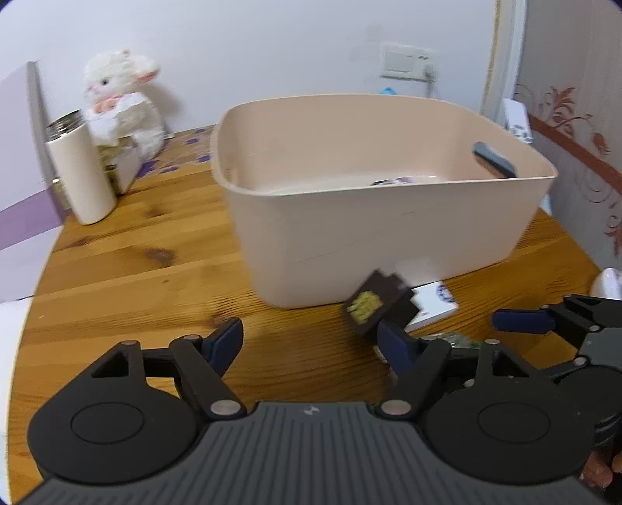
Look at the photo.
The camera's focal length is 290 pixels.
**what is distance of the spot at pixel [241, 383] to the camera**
18.5 cm

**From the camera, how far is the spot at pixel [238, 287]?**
24.9 cm

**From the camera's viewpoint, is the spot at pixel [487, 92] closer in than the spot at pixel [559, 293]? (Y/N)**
N

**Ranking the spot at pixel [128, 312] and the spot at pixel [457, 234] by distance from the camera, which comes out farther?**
The spot at pixel [128, 312]

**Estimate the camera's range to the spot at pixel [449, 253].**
20.9 cm

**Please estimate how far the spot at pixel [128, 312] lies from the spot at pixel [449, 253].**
28.2 cm

